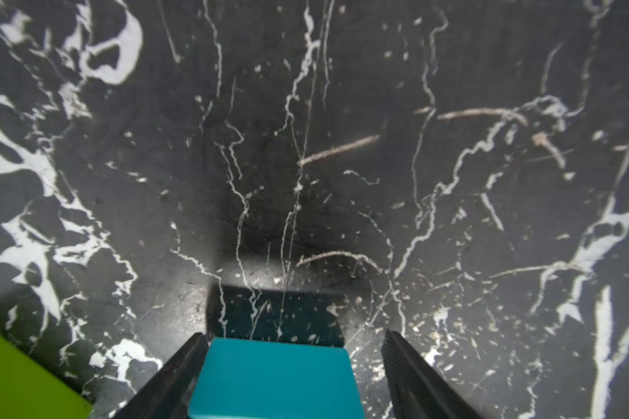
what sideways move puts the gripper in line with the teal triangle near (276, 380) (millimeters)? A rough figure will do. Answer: left: 9 mm
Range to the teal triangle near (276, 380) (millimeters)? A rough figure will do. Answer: 84 mm
